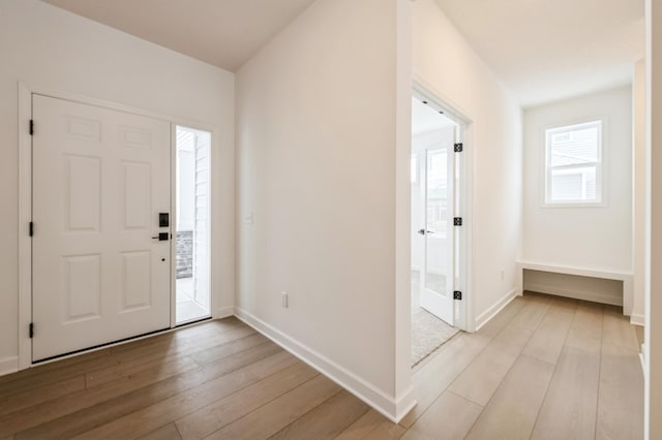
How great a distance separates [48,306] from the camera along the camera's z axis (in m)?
2.09

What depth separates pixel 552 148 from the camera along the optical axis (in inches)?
156

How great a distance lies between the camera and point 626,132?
3.40 meters

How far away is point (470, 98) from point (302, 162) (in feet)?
6.00

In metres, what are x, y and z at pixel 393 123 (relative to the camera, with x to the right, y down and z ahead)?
(0.36, -0.56, 1.54)

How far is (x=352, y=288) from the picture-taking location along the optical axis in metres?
1.79

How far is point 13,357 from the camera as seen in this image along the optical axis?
194cm

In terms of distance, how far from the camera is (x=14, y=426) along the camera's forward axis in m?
1.44

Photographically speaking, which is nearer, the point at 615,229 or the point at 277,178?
the point at 277,178

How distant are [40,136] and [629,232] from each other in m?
6.24

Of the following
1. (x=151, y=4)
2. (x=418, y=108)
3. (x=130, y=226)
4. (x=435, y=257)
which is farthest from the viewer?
(x=418, y=108)

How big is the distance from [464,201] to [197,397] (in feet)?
8.99

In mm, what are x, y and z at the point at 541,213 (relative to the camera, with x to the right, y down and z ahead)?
(3188, -102, 4035)

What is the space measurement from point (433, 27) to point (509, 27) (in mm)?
822

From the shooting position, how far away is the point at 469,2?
2.08 metres

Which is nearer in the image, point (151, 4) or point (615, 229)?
point (151, 4)

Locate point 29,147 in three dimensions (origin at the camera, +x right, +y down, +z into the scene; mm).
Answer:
(-2272, -550, 2008)

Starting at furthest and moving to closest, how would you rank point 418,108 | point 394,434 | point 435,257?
1. point 418,108
2. point 435,257
3. point 394,434

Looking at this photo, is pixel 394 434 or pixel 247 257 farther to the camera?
pixel 247 257

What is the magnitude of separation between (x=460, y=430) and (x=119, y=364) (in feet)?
7.93

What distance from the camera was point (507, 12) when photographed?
2197 mm

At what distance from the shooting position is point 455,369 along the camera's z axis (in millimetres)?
2023

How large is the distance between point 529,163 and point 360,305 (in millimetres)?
3994
